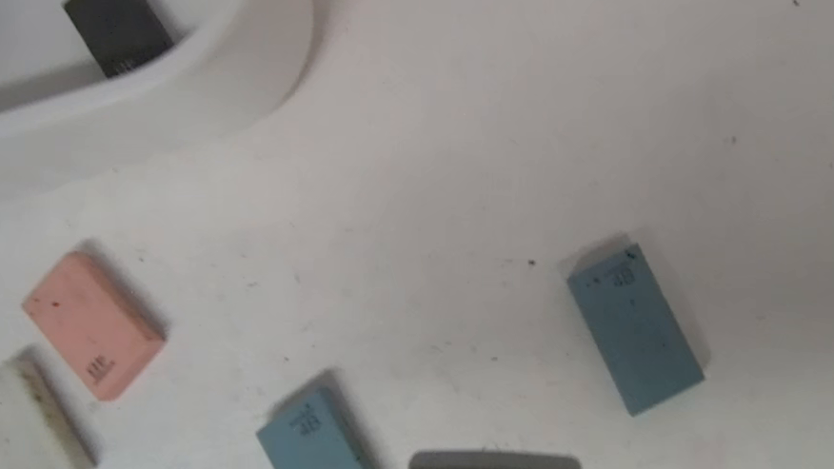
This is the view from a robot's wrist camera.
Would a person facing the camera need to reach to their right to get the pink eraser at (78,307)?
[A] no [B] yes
[B]
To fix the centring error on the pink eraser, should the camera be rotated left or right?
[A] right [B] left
[B]
